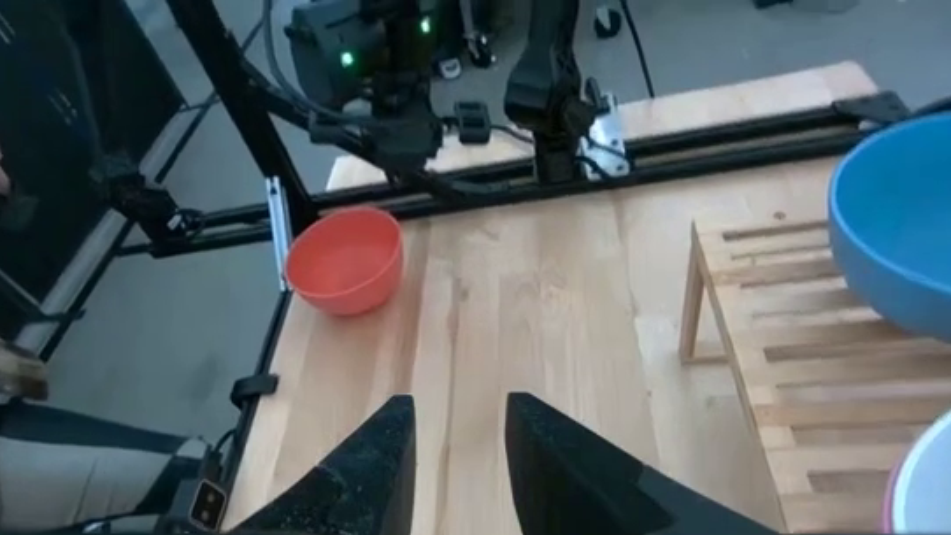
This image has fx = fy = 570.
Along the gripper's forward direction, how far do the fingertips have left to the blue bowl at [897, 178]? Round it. 10in
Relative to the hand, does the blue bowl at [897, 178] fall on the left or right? right
